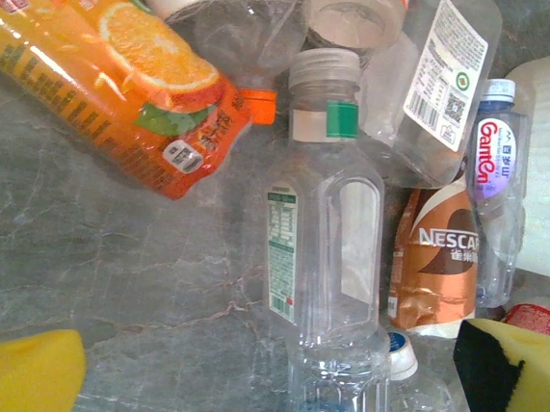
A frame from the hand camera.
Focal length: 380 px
Between point x=349, y=318 and point x=429, y=245, the lens is nearest to point x=349, y=318.
In this image, the depth of point x=520, y=399 is roughly 0.07 m.
The z-distance from the camera to point x=346, y=252 is 0.20 m.
The range from the camera to point x=455, y=79 is 0.25 m.
